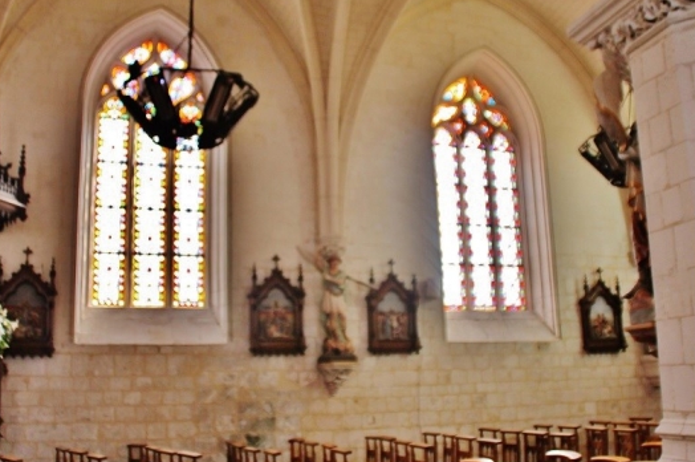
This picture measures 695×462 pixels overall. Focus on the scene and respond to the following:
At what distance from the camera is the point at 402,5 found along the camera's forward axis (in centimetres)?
1239

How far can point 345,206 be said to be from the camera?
12557 mm

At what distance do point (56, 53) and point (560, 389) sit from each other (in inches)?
357

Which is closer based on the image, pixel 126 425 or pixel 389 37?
pixel 126 425

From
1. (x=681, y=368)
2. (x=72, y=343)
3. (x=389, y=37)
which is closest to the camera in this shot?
(x=681, y=368)

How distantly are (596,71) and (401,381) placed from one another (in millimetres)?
6673

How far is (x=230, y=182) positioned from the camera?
40.2 feet

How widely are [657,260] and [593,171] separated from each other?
9423 mm

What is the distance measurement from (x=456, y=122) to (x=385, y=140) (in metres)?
1.63

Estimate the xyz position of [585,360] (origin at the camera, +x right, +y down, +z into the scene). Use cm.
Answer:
(384, 209, 1350)

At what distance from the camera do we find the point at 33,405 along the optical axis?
10.6 meters

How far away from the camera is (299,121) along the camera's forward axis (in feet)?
41.8

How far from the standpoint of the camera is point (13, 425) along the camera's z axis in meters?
10.5

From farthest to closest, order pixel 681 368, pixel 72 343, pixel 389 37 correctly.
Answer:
pixel 389 37, pixel 72 343, pixel 681 368

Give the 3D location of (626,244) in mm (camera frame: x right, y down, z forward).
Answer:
(4732, 238, 14248)

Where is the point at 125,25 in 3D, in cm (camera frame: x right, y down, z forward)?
(-324, -299, 1230)

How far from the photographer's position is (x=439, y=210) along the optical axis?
13.6m

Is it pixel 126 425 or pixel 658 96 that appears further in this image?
pixel 126 425

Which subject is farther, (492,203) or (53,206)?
(492,203)

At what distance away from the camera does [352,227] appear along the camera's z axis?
1256 centimetres

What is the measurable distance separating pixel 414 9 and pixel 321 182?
11.1ft

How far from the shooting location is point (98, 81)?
1217cm

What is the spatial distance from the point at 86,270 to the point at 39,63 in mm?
3000
